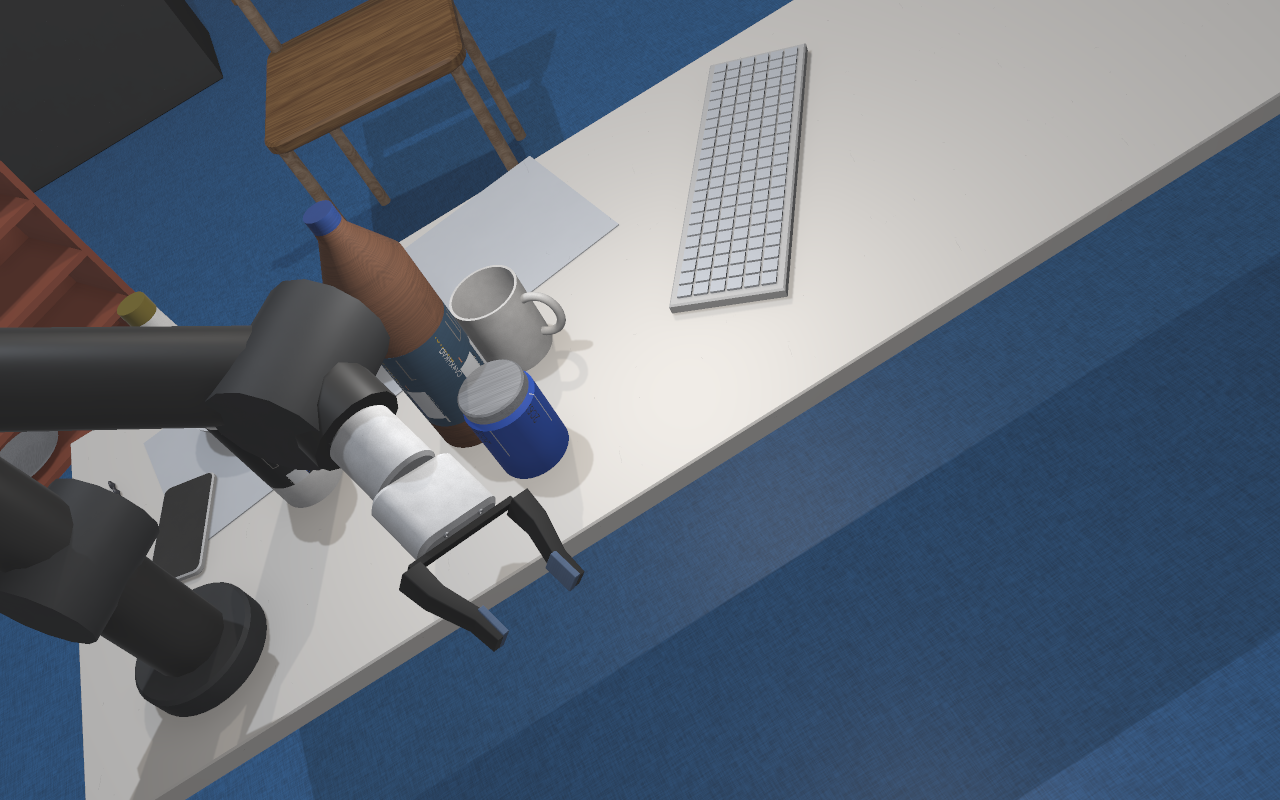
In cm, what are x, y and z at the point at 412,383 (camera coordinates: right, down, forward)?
(-23.0, -1.7, 108.4)

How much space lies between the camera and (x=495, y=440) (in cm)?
104.9

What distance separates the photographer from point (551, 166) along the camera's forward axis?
1437mm

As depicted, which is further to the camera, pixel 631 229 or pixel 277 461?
pixel 631 229

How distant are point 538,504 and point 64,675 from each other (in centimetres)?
167.9

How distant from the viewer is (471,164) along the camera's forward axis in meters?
2.66

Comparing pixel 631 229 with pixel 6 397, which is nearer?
pixel 6 397

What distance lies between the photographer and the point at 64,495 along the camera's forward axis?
0.95 meters

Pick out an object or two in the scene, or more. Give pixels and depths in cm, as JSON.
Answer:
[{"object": "keyboard", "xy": [743, 184], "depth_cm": 124.4}, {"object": "jar", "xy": [513, 419], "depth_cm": 103.3}]

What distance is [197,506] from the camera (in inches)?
49.30

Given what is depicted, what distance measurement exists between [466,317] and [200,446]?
1.327 feet

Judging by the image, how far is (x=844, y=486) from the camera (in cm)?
169.5

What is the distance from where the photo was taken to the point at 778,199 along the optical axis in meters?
1.21

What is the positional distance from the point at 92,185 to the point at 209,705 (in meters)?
2.83

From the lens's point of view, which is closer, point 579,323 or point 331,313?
point 331,313

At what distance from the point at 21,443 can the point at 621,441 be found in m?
2.08

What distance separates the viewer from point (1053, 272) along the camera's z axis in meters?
1.81

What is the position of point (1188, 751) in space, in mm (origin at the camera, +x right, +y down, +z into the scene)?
(660, 423, 1290)
